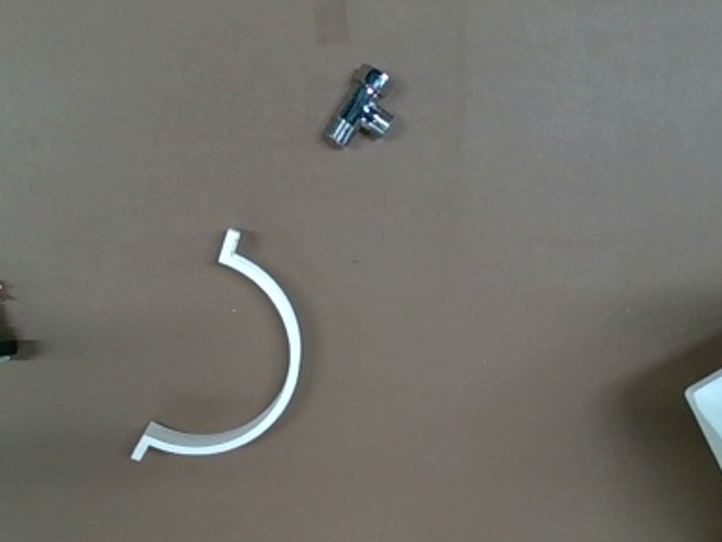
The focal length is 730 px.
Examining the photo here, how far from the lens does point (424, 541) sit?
58.7 centimetres

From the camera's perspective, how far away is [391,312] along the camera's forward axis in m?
0.565

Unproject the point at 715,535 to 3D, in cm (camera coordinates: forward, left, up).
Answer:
(60.4, -29.9, -22.3)

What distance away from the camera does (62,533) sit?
56.8 centimetres

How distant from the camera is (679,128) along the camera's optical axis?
0.563m

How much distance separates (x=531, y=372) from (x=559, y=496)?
10.9 centimetres

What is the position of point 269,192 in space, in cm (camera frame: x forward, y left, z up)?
(54.9, 6.9, 5.8)

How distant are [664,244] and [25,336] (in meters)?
0.500

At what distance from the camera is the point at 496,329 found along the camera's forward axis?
0.571 m

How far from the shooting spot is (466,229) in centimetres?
56.1

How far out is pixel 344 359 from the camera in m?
0.566

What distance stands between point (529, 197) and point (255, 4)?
245 mm

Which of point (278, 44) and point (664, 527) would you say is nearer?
point (278, 44)

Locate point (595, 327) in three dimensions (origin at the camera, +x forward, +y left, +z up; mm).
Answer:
(577, -184, -45)

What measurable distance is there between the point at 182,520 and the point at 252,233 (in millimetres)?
240

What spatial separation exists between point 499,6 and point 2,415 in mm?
489

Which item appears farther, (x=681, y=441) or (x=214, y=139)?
(x=681, y=441)

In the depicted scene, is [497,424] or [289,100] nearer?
[289,100]

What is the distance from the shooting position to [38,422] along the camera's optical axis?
1.827 feet

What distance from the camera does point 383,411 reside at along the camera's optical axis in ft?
1.880

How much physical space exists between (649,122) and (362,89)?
21.8cm
